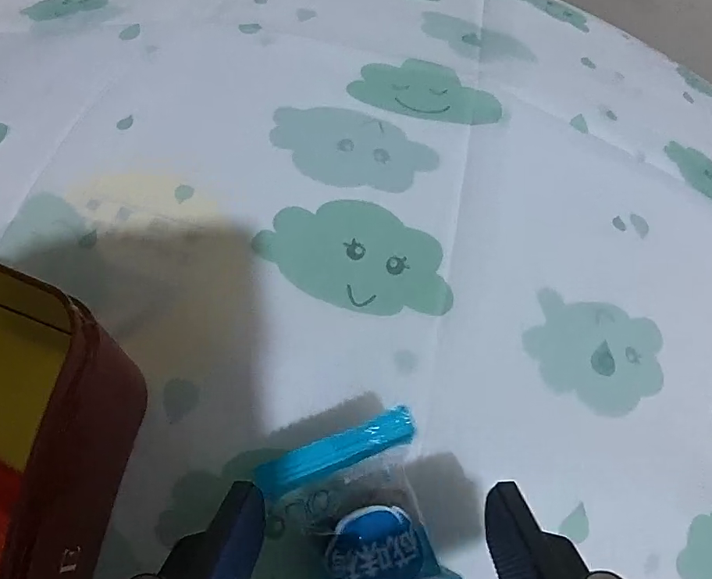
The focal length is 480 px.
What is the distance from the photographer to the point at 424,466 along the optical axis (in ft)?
0.441

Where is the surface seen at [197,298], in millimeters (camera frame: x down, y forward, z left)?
(2, 149, 51)

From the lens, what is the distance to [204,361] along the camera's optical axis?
140 millimetres

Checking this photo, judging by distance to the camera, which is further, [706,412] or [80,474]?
[706,412]

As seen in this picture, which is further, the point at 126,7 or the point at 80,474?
the point at 126,7

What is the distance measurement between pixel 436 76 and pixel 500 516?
0.650 feet

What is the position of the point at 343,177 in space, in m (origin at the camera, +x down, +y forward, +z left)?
(-0.042, 0.179, 0.005)

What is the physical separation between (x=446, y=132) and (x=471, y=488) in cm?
14.5

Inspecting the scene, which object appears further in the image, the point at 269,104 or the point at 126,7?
the point at 126,7

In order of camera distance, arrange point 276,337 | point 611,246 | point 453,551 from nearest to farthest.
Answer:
point 453,551
point 276,337
point 611,246

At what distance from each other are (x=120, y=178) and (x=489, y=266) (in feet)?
0.469

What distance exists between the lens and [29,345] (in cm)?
13.1

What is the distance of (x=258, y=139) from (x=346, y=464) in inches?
5.03

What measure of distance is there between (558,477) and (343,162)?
137mm

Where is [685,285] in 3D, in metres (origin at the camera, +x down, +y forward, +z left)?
(-0.008, 0.186, -0.152)

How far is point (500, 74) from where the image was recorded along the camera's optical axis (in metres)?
0.230

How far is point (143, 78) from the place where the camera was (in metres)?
0.195

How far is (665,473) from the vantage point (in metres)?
0.143

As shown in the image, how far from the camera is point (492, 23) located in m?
0.257

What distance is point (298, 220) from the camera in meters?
0.168

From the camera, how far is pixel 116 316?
14.2cm

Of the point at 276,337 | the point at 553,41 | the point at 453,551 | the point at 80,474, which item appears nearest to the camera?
the point at 80,474

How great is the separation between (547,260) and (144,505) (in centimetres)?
16.4
